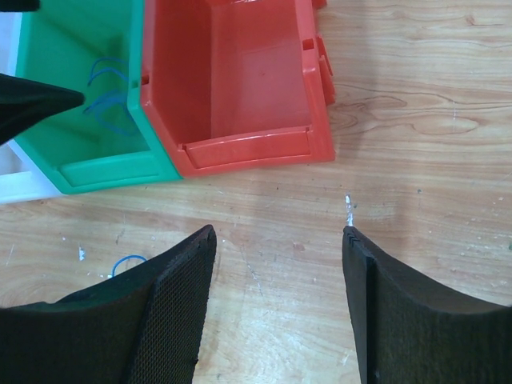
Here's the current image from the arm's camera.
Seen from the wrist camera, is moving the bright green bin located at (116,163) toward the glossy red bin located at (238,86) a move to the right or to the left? Right
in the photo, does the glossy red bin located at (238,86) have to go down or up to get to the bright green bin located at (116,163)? Down
